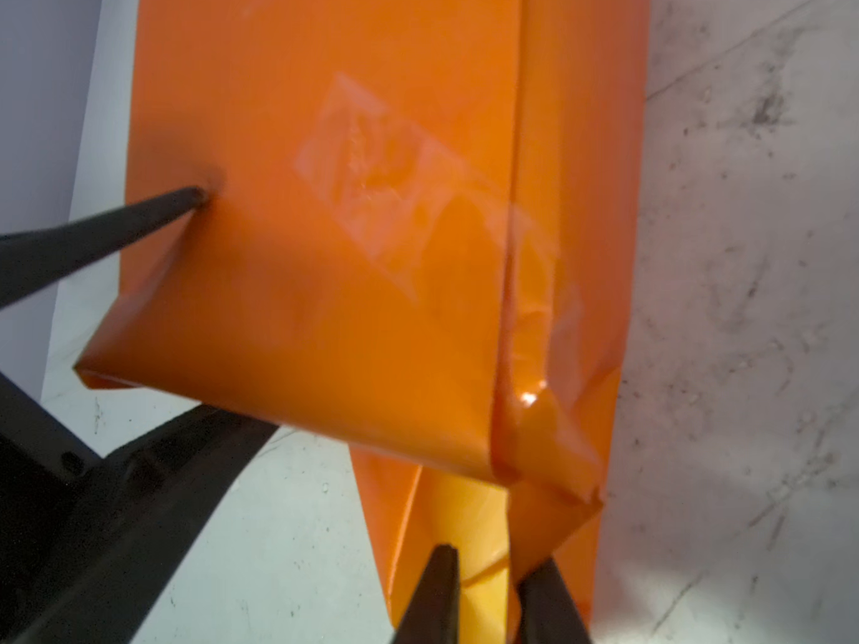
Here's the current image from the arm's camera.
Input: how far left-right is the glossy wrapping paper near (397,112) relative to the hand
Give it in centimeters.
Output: left by 1.5 centimeters
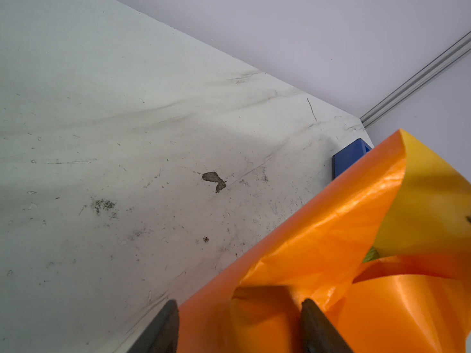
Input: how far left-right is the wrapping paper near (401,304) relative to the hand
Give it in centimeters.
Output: right by 8.7 centimeters
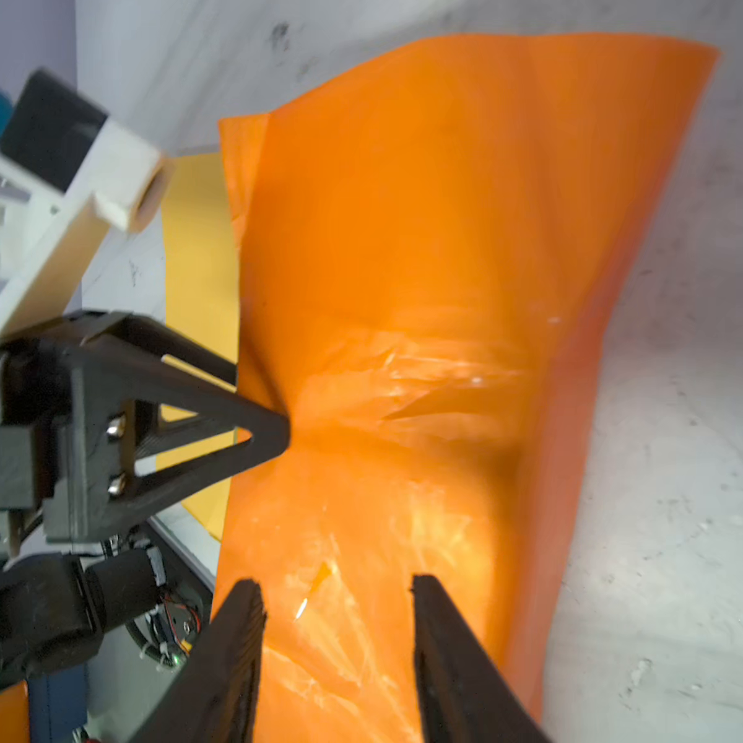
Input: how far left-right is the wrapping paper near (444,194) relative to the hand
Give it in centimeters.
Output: right by 3.1 centimeters
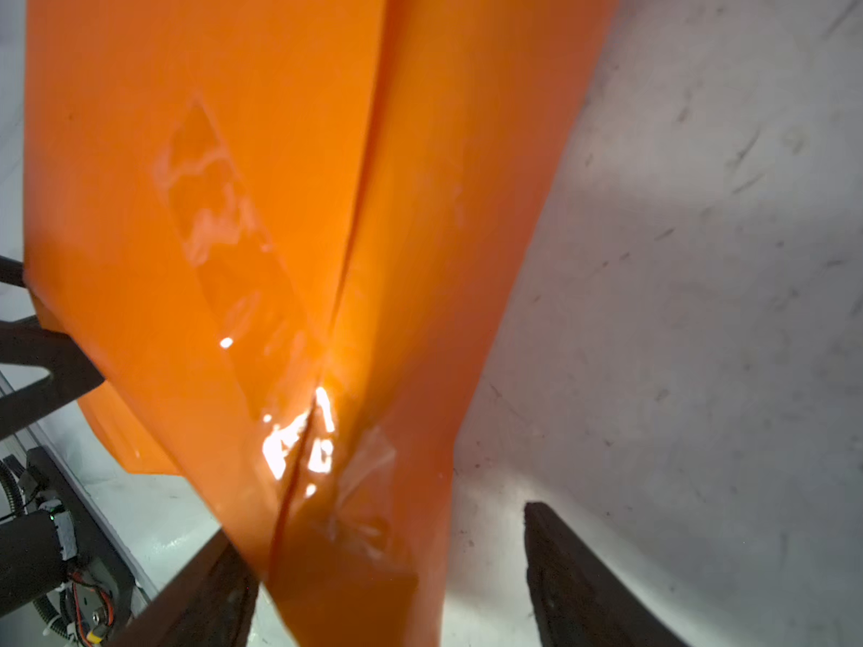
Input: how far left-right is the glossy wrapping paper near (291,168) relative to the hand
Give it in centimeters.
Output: left by 1.5 centimeters
